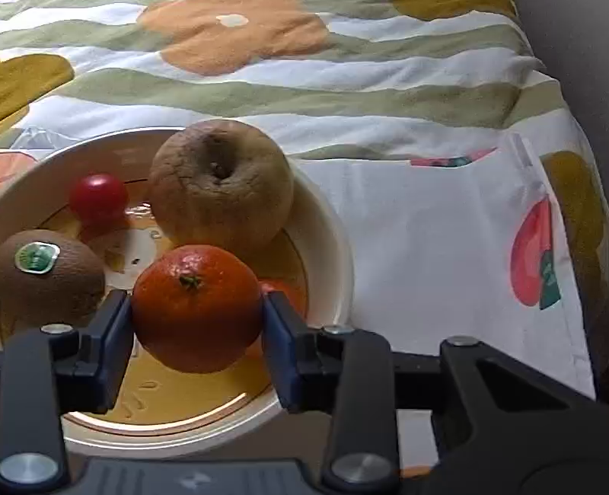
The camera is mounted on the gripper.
the sticker @ (37, 257) / the flowered quilt @ (110, 37) distance	62.3 centimetres
lens-to-fruit-print cloth @ (415, 190) distance	35.6 centimetres
depth of the wrinkled brown apple @ (221, 186)	26.2 centimetres
depth at the sticker @ (37, 257)	24.6 centimetres
d(the cream bowl @ (327, 235), the wrinkled brown apple @ (221, 186))	6.1 centimetres
the surface at (93, 72) camera distance	70.1 centimetres
the fruit-print cloth @ (415, 190) → the orange tangerine @ (198, 308) length	25.3 centimetres
